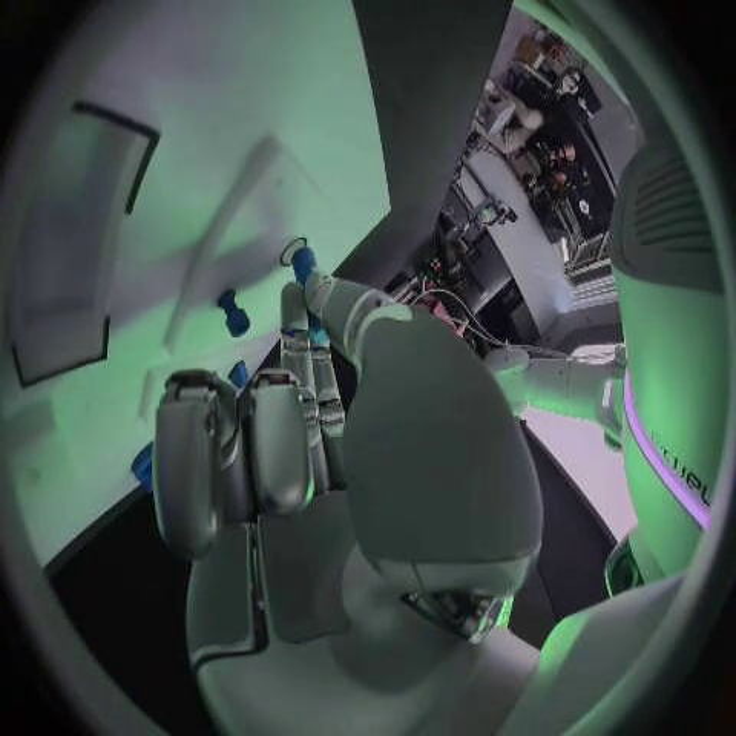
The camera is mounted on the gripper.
the small blue peg at pixel x=230, y=315 camera range ... 0.102 m
farther from camera (the point at x=387, y=216 vs the point at x=423, y=206) ... the point at x=423, y=206
straight-line distance the small blue peg at pixel x=230, y=315 to the point at x=423, y=206 ... 0.295 m
the point at x=509, y=385 range from camera ... 0.381 m
the point at x=361, y=200 depth value ... 0.149 m
farther object (the point at x=224, y=269 | the point at x=341, y=262) ... the point at x=341, y=262
the point at x=387, y=216 to the point at x=361, y=200 straight line ... 0.077 m
